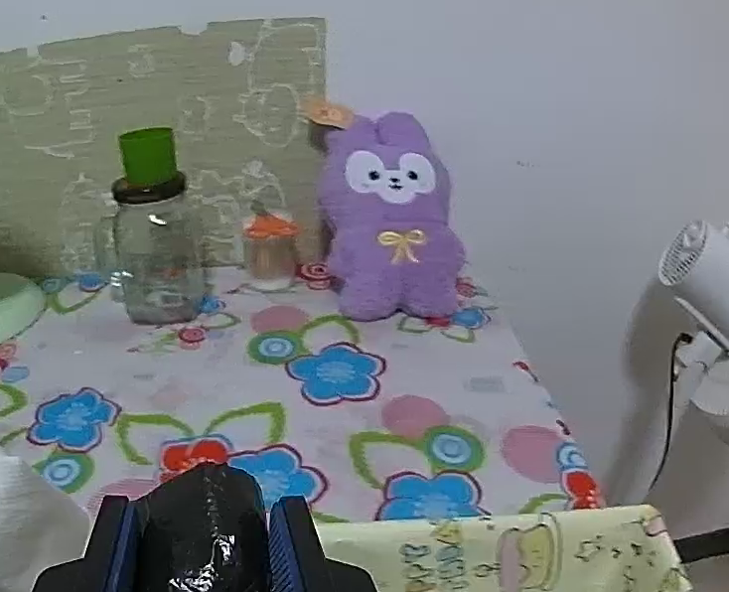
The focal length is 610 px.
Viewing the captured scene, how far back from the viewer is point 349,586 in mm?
89

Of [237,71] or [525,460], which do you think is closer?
[525,460]

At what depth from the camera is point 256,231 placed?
1.937ft

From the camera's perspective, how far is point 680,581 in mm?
212

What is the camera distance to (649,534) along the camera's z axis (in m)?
0.24

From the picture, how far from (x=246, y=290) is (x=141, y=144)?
0.20 metres

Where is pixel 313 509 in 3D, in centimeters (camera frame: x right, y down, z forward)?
(-2.9, 13.3, 36.9)

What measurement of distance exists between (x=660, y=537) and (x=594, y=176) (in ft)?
1.88

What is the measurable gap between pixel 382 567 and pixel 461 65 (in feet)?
1.84

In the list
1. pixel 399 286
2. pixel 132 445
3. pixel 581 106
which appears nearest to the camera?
pixel 132 445

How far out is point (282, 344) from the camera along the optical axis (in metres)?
0.55

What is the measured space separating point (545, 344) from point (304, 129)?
0.43 m

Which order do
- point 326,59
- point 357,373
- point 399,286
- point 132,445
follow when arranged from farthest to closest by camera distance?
point 326,59 → point 399,286 → point 357,373 → point 132,445

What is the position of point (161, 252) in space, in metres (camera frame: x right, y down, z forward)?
(-0.185, -0.042, 0.541)

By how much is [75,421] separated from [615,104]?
2.252 feet

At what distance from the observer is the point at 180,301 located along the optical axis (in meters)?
0.57

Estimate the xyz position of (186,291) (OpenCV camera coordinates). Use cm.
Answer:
(-16.9, -0.5, 56.8)

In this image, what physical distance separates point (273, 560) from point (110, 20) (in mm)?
624

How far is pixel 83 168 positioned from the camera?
0.63 metres

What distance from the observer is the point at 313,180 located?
0.68 metres

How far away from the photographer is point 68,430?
1.374 ft

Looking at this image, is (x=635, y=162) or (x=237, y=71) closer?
(x=237, y=71)
